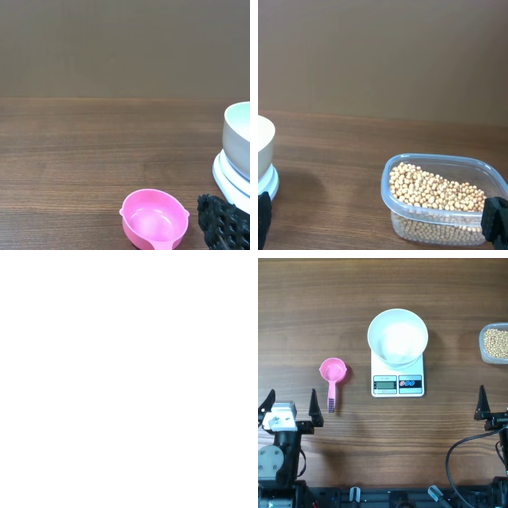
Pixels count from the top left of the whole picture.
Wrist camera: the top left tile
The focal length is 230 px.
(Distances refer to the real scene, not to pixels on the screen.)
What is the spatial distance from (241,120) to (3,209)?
37.4cm

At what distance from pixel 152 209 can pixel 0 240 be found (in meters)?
0.187

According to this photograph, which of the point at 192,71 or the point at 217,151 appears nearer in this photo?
the point at 217,151

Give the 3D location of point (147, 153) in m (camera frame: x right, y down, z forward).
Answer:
(0.039, 0.052, 0.414)

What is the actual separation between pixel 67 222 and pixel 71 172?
94mm

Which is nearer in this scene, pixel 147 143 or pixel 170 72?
pixel 147 143

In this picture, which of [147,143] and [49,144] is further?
[147,143]

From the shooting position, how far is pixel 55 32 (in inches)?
20.54

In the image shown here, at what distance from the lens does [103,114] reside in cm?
53.6

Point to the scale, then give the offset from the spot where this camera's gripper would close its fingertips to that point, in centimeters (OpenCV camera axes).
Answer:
(238,194), offset (15.9, 5.8, 21.7)

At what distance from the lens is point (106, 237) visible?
26.4 cm

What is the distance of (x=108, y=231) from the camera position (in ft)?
0.888

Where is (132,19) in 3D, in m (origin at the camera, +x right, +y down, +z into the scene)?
(0.016, -0.246, 0.529)

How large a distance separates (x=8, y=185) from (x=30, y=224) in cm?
8.2

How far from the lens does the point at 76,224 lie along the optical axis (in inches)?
10.80

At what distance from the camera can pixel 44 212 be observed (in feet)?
0.932

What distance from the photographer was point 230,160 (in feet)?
1.067

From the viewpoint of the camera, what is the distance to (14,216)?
0.896ft
